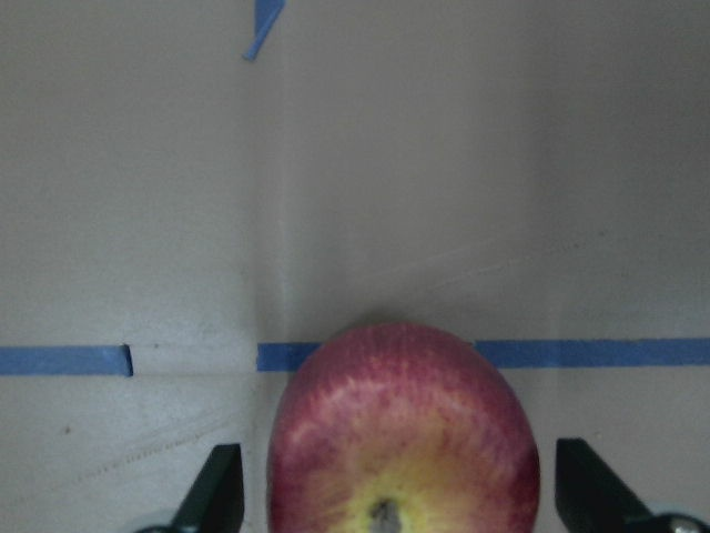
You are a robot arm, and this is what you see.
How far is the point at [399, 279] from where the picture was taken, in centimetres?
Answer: The point at [399, 279] sits about 17.8 cm away.
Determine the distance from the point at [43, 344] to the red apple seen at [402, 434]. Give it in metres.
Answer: roughly 0.131 m
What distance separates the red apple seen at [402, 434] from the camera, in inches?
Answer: Estimated at 4.5 in.
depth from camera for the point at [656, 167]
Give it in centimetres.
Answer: 17.8 cm.
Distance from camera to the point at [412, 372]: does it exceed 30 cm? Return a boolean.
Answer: False
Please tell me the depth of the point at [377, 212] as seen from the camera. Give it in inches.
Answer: The depth is 6.9 in.
